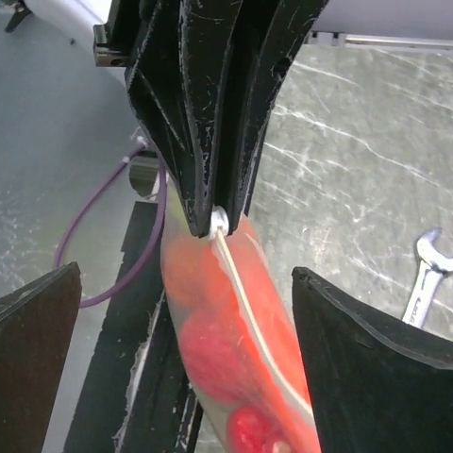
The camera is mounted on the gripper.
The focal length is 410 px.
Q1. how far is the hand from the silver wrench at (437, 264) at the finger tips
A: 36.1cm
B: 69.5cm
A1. A

